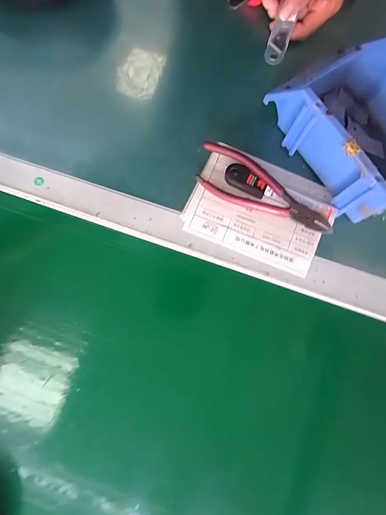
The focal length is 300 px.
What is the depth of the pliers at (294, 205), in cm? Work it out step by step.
Opposite edges: (197, 177), (332, 227)
Actual span across the view ≈ 15.8 cm
Span in pixels = √((332 − 197)² + (227 − 177)²) = 144 px
Depth = focal length × actual span ÷ span in pixels = 300 × 15.8 ÷ 144 = 32.9 cm
